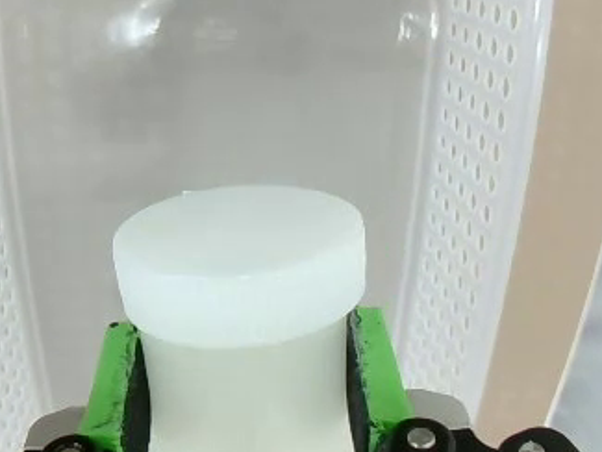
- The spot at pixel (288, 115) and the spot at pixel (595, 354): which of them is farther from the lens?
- the spot at pixel (595, 354)
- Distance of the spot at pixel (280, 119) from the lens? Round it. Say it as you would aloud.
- twenty-eight centimetres
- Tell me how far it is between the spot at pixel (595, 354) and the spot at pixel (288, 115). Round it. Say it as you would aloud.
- one hundred eighteen centimetres
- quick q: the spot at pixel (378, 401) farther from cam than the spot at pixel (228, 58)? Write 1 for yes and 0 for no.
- 0
